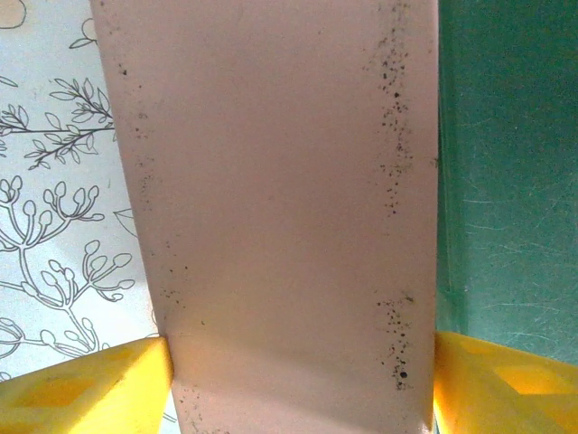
The pink box at column 272, row 181, left or right of the fingertips, and how much (cm)? Reply in plain English.
0.5 cm to the left.
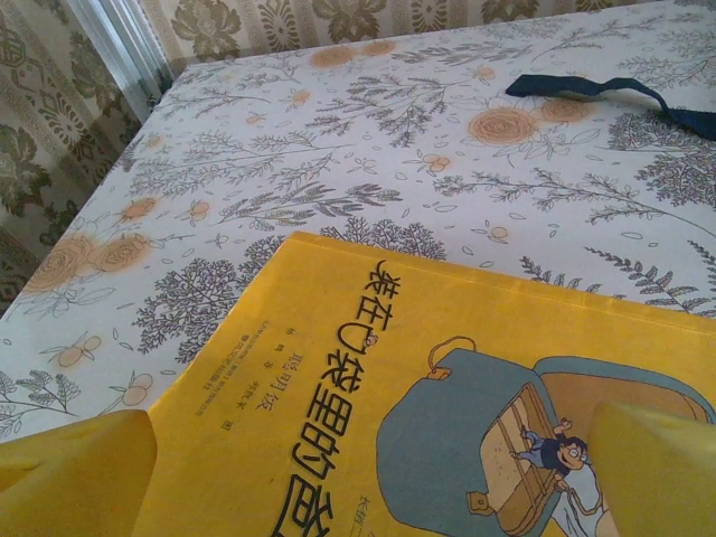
The yellow book at column 448, row 391, left or right of the fingertips, and how much (cm)? Reply in plain English.
2.8 cm to the right.
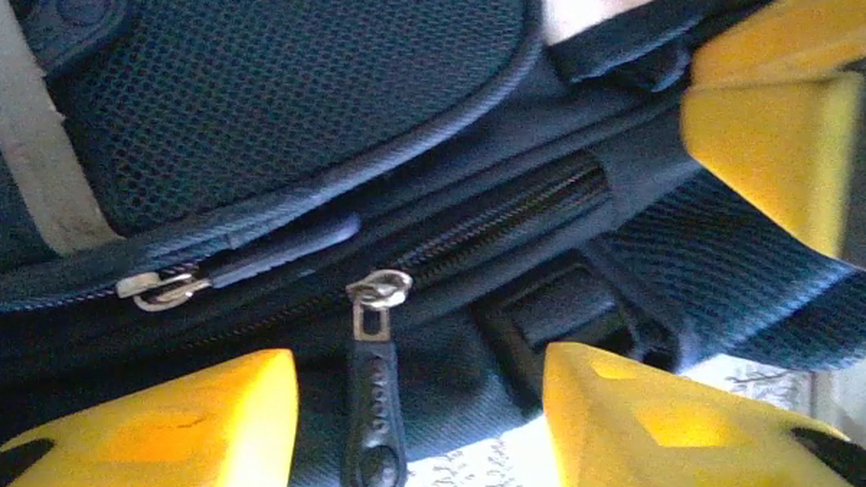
The zipper at column 505, row 219, left or right of the fingertips, and how much (cm)? Reply in plain English.
2.0 cm to the right.
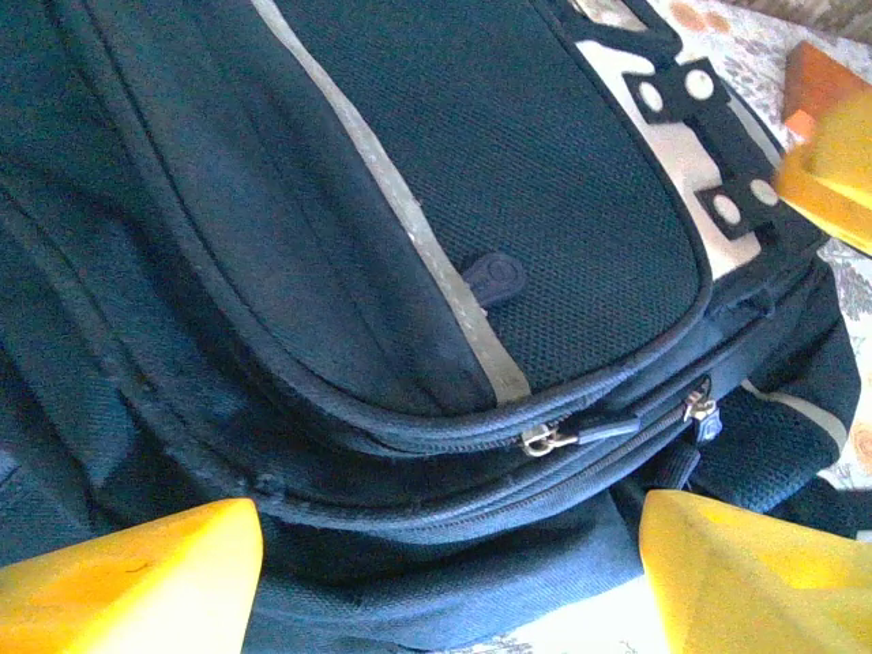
The bag at column 409, row 206, left or right of the fingertips, and how much (cm)? Reply in plain English.
1.0 cm to the left.
